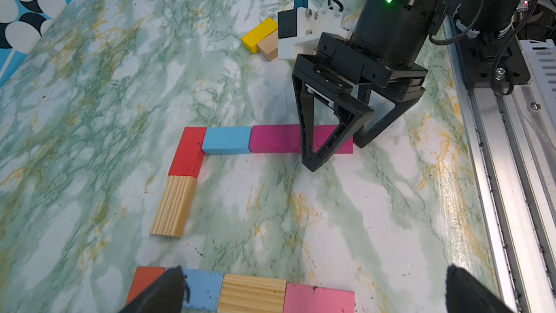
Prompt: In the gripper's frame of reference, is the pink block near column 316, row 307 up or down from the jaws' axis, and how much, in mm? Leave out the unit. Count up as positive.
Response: -142

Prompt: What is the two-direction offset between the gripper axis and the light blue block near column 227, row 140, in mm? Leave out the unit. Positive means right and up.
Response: [-96, -71]

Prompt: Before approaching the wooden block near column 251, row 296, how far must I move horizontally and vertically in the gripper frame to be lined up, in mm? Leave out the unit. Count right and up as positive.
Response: [-50, -145]

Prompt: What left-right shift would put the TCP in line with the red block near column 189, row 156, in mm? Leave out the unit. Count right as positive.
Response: -140

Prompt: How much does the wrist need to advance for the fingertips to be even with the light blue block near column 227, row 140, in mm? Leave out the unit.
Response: 221

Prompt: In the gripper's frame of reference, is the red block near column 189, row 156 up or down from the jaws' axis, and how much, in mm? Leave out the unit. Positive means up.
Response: -84

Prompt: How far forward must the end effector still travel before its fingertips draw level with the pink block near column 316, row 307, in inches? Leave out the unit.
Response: 3.1

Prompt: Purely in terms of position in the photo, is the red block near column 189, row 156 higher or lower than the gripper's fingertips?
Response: higher

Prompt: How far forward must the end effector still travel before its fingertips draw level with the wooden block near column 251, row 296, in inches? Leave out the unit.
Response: 3.5

